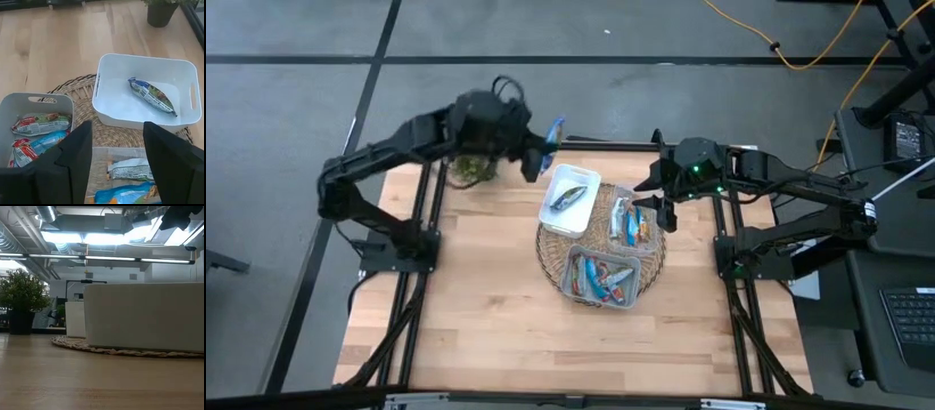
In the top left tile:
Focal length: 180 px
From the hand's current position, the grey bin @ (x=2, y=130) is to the left.
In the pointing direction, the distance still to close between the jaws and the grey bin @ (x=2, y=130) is 21.1cm.
